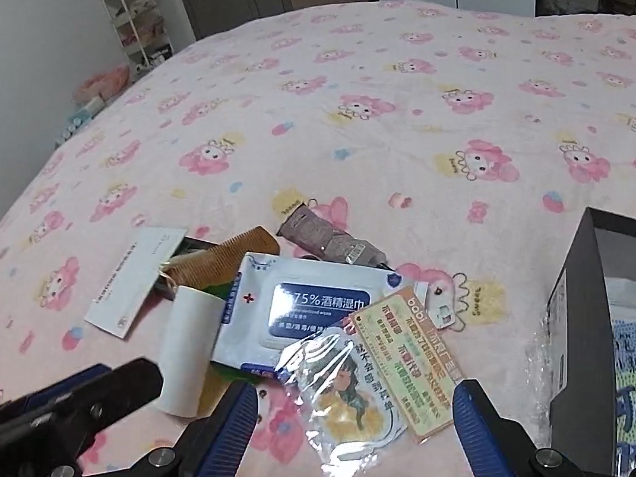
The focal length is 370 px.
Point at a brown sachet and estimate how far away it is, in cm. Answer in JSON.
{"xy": [325, 234], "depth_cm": 36.0}
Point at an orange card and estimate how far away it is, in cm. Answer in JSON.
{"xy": [412, 370], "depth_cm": 25.8}
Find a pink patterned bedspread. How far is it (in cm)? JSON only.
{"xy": [419, 109], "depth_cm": 47.6}
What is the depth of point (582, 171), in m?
0.375
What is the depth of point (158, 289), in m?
0.336
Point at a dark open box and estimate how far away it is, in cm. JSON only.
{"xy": [573, 333], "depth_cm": 21.6}
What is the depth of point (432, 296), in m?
0.305
